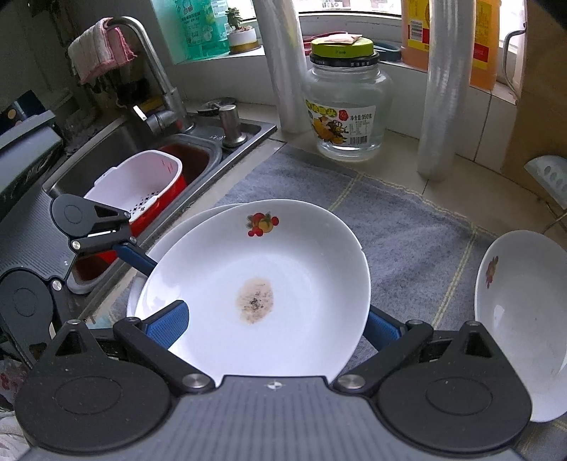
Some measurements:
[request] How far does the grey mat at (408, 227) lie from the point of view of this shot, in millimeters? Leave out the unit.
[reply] 237
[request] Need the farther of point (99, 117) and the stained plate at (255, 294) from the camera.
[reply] point (99, 117)
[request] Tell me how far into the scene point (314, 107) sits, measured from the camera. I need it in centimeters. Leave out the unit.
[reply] 28
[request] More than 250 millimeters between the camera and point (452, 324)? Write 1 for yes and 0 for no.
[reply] 0
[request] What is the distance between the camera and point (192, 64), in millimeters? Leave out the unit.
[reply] 485
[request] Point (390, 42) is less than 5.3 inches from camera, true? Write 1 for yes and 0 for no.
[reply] 0
